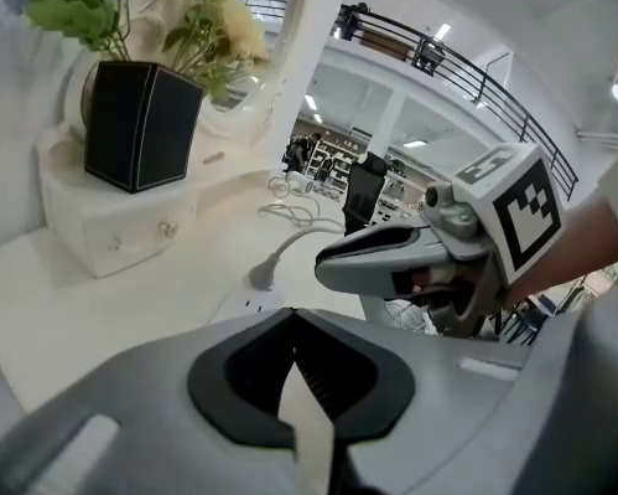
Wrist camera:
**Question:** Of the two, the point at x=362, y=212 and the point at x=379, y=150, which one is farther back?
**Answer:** The point at x=379, y=150

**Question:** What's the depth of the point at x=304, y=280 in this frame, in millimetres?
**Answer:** 288mm

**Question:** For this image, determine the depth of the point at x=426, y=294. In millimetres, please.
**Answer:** 161mm

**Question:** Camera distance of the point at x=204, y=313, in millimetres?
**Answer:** 177mm

